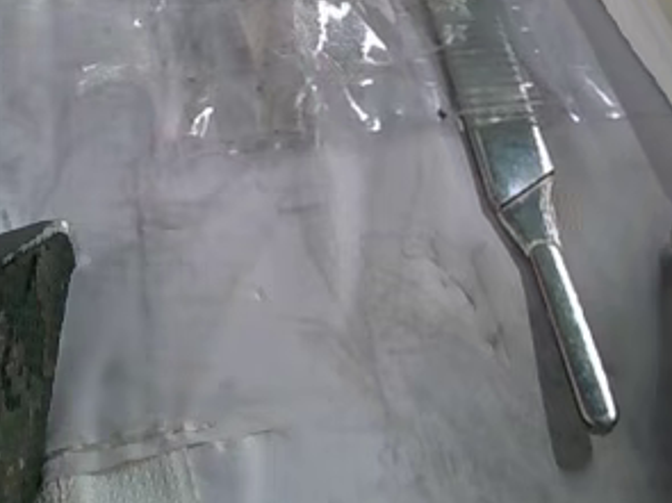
Going straight from the surface at (486, 224) to the surface at (397, 415) covers 2.7 centimetres.
Going straight from the surface at (267, 326) to the surface at (627, 169) covers 5.0 centimetres.
Going straight from the surface at (165, 246) to the surface at (595, 376) covers 4.9 centimetres.
Seen from the camera, the surface at (627, 169) lies at a depth of 11.3 centimetres.
From where the picture was taken, the surface at (486, 224) is about 10.6 centimetres away.
The surface at (595, 376) appears at a camera distance of 9.7 centimetres.
